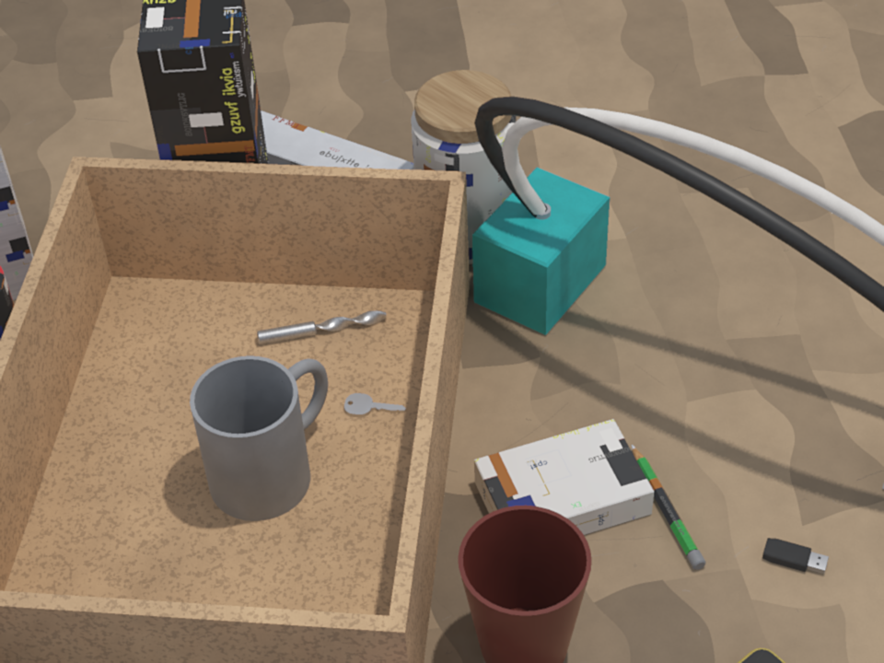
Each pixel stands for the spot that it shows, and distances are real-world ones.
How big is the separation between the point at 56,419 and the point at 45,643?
0.249 meters

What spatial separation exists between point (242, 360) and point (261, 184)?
0.546 feet

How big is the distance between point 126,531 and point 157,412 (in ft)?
0.360

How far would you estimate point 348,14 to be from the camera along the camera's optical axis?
151.9cm

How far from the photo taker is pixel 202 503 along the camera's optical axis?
1115 mm

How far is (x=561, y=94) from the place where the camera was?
142.3 centimetres

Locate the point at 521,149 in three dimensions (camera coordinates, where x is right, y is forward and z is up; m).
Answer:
(0.069, 1.372, 0.158)

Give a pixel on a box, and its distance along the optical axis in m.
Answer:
(570, 478), 1.089 m

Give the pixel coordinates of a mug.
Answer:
(262, 457)

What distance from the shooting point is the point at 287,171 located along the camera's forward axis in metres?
1.179

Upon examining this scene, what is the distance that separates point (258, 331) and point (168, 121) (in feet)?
0.569

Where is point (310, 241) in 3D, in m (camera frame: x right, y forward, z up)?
(-0.102, 1.226, 0.070)

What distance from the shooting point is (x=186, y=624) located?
3.007ft

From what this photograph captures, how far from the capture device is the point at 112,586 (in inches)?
42.10

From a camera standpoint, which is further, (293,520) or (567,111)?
(293,520)

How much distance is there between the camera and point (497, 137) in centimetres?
119.0

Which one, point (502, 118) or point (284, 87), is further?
point (284, 87)

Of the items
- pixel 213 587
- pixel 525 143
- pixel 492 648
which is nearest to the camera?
pixel 492 648

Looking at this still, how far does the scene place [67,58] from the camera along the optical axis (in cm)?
148.5
